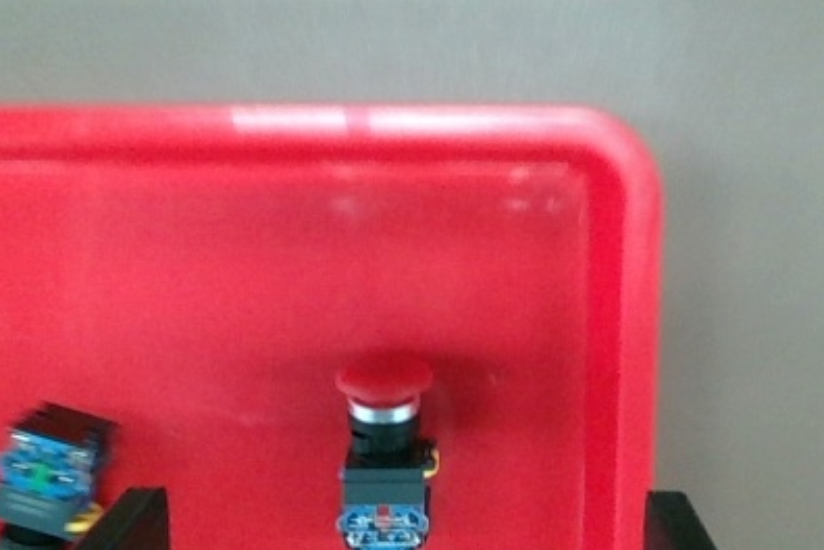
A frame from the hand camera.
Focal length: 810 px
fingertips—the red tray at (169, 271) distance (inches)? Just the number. 8.2
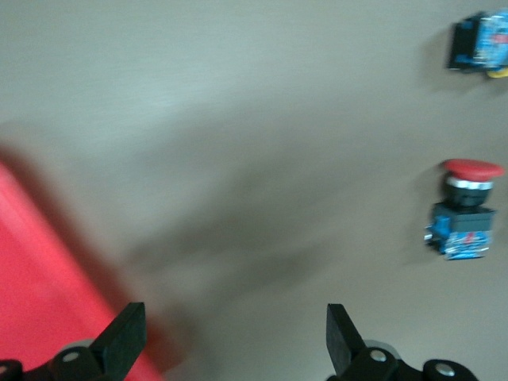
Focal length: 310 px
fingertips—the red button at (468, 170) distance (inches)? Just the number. 8.0
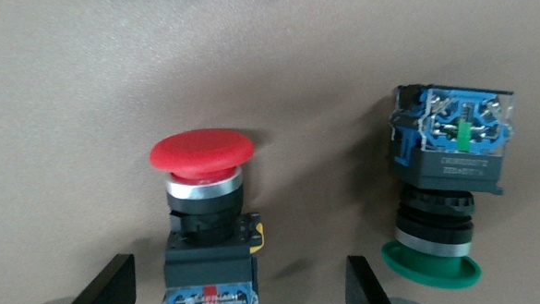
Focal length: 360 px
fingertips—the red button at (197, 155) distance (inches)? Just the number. 2.6
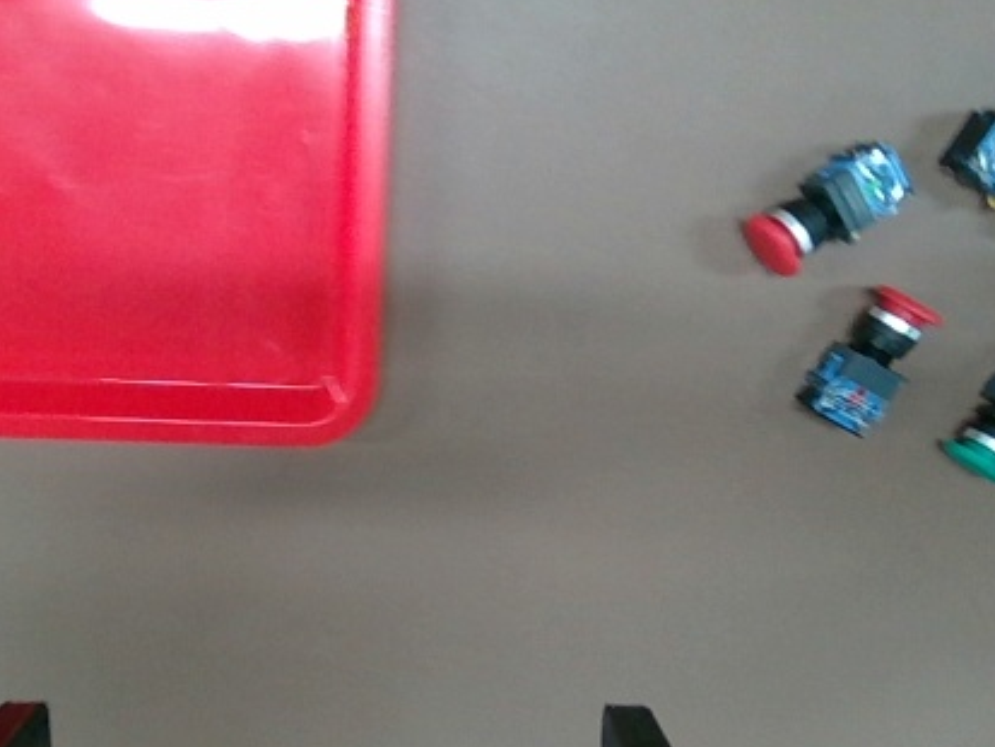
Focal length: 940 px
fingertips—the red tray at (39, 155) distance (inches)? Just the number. 15.7
